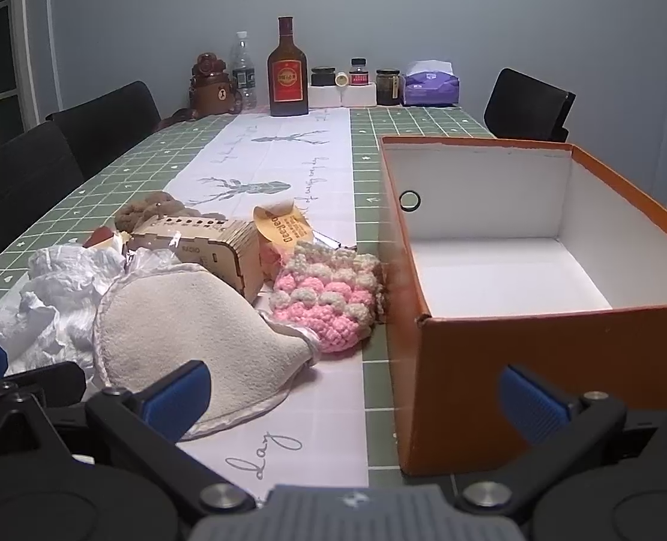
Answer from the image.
Locate a wooden radio box and estimate the distance from the camera (centimetres).
Answer: (208, 245), 34 centimeters
Where in the image do you see the yellow packet, and how far from the camera (in centimetres)?
Answer: (283, 227), 41 centimeters
I'm wondering how far the spot at pixel (381, 462) is from the spot at pixel (17, 205). No need to be exact.
Answer: roughly 64 centimeters
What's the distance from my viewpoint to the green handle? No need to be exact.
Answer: no green handle in this image
